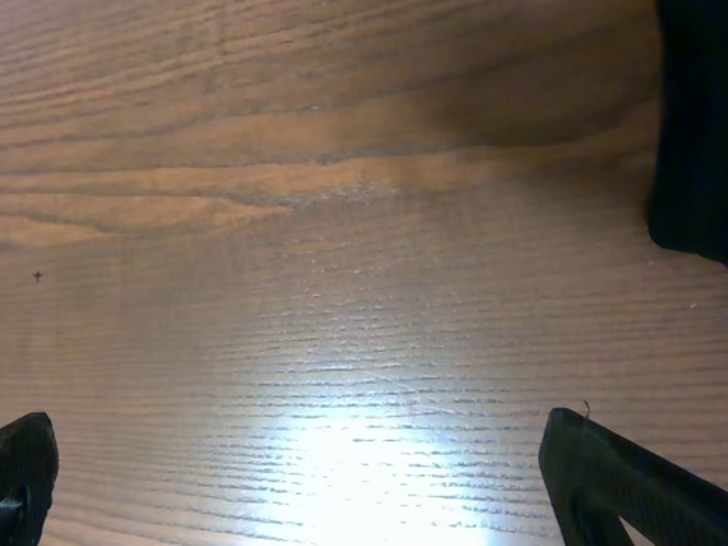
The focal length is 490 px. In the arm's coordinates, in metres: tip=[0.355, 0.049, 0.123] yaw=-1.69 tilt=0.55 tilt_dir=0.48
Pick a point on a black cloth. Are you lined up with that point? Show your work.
Black cloth: at (718, 184)
Where the gripper would land: (392, 354)
Error right in the picture ≈ 0.113 m
Error up in the picture ≈ 0.068 m
Picture right, in the arm's axes = (cos(yaw), sin(yaw)) = (cos(-1.69), sin(-1.69)) = (-0.119, -0.993)
Picture up, in the arm's axes = (-sin(yaw), cos(yaw)) = (0.993, -0.119)
Move = error right · picture right + error up · picture up = 0.113 · (-0.119, -0.993) + 0.068 · (0.993, -0.119) = (0.054, -0.120) m
Target = tip + move = (0.355, 0.049) + (0.054, -0.120) = (0.409, -0.071) m
Distance to move = √(0.054² + (-0.120)²) = 0.132 m
Lined up (within 0.02 m)? 0.132 ≥ 0.02, so no
